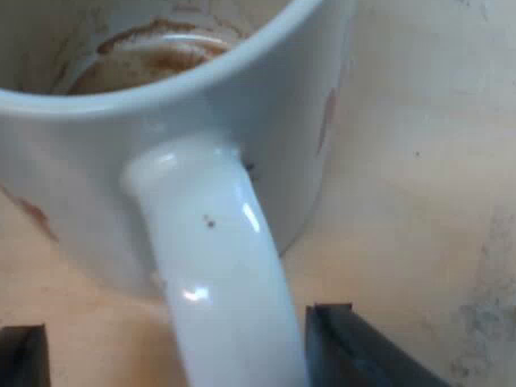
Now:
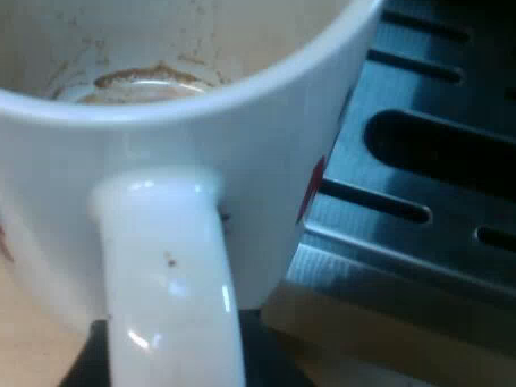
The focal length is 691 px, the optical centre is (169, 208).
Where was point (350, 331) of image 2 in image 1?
out of view
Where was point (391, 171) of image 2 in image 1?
out of view
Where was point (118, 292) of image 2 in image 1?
moved
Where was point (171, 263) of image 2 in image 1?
moved
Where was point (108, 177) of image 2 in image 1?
moved
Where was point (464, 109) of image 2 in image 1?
out of view
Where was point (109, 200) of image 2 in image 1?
moved
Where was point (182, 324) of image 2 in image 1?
moved
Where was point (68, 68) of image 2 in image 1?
moved
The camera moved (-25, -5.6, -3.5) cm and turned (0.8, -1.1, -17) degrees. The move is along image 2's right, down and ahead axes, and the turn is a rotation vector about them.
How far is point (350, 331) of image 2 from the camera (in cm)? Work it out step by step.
In image 1: out of view, so can't triangulate
Estimated depth: about 19.1 cm
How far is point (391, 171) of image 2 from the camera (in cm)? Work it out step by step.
In image 1: out of view, so can't triangulate
Estimated depth: about 19.7 cm
